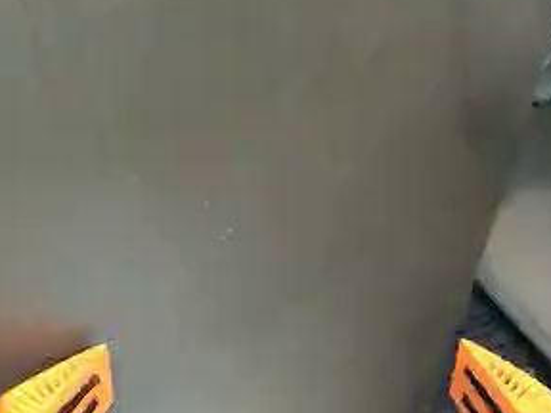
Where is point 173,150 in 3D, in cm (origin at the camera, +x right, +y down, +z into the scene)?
(-3.7, -2.0, 16.8)

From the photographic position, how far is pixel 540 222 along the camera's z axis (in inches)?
42.03

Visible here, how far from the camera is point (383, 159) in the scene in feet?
0.887

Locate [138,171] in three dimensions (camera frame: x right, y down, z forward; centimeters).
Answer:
(-4.8, -1.2, 16.2)

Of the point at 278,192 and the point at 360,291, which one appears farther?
the point at 360,291

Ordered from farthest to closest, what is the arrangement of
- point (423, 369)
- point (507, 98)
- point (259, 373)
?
point (423, 369) → point (507, 98) → point (259, 373)

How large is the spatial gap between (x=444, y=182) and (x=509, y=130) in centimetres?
9.7

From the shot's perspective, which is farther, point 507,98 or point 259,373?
point 507,98

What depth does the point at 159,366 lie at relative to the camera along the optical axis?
0.212 m

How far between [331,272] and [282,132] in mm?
117

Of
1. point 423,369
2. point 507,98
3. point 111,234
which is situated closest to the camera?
point 111,234

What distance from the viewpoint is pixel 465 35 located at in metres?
0.273

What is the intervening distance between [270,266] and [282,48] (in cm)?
10.9

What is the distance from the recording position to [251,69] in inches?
6.99

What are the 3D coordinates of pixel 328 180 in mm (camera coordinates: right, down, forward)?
(27, -13, 241)

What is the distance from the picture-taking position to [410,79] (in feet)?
0.828

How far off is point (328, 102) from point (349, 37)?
2.8 centimetres

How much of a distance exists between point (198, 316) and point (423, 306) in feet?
0.997

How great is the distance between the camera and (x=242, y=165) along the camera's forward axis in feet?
0.637

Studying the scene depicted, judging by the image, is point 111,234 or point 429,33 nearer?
point 111,234

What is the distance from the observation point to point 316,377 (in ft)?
1.130

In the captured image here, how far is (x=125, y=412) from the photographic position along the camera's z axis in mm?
208
